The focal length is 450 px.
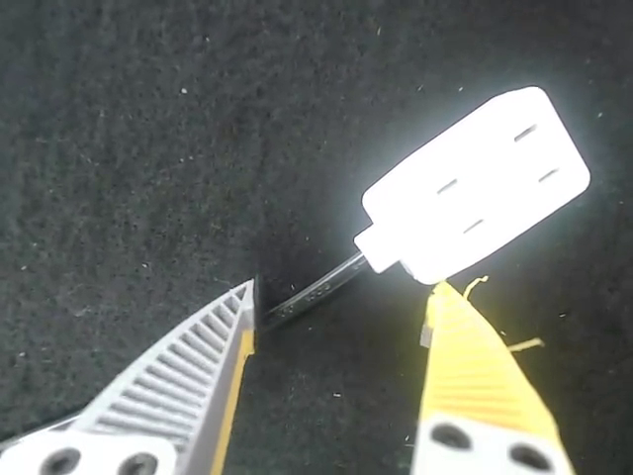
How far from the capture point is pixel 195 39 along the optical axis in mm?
119

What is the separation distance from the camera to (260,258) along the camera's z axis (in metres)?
0.128

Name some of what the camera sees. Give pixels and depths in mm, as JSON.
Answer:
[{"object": "white outlet block", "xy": [475, 188], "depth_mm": 105}]

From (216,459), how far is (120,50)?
3.97 inches

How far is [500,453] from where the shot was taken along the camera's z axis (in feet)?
0.229

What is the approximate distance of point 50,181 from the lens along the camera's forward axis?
0.122 meters

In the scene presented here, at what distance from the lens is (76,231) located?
124 mm

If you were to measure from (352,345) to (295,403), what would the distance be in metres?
0.025

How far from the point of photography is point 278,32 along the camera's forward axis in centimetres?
12.0

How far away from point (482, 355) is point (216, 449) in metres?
0.056

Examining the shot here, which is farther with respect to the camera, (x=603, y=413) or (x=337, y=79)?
(x=603, y=413)

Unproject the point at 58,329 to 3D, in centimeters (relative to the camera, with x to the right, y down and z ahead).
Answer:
(-7.0, 2.8, 12.8)

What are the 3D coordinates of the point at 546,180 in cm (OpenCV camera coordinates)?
(5.5, -1.2, 10.4)

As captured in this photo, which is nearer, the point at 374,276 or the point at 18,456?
the point at 18,456

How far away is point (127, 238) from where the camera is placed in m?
0.125

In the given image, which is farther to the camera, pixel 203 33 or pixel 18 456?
pixel 203 33

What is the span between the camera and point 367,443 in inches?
5.51

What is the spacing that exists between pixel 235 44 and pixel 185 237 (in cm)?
5.4
